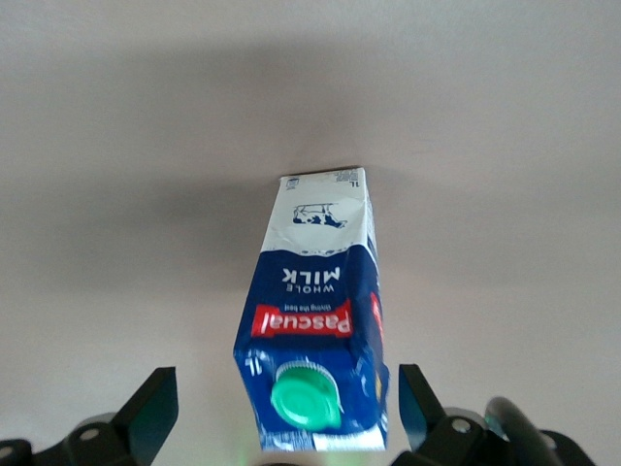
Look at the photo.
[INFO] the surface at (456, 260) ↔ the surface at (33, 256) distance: 44.0 cm
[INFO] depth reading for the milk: 17.3 cm
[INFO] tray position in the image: No tray in view
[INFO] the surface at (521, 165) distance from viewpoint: 31.8 cm
